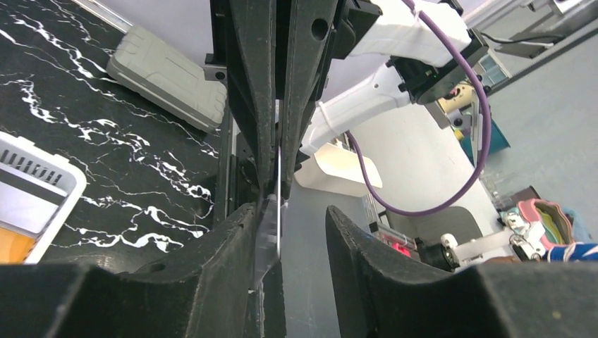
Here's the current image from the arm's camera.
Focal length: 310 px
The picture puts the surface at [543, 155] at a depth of 2.26 meters.
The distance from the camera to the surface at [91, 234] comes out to 0.36 meters.
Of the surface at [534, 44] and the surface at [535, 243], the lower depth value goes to the surface at [534, 44].
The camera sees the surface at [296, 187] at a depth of 0.73 meters.
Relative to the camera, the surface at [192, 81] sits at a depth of 0.56 meters.
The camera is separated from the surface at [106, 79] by 0.48 meters.
